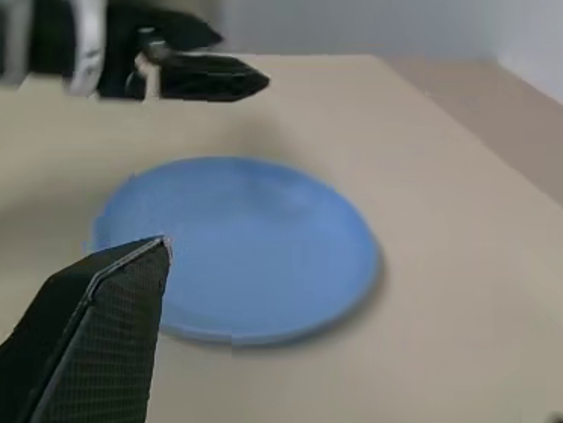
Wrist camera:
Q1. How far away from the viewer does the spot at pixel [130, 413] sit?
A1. ~8.4 centimeters.

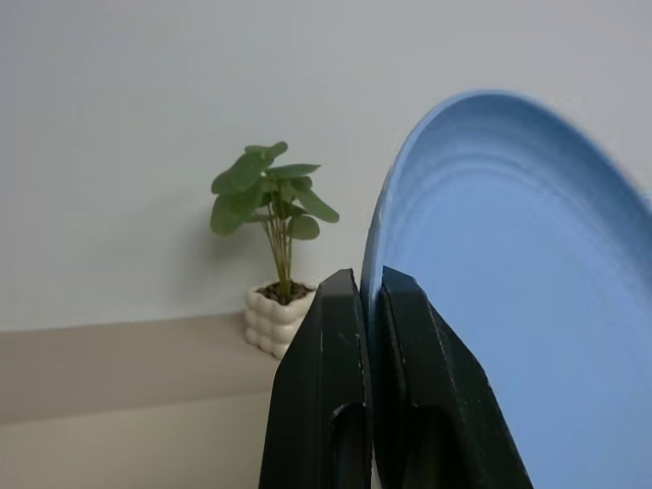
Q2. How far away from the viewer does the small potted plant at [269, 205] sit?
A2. ~51.8 centimeters.

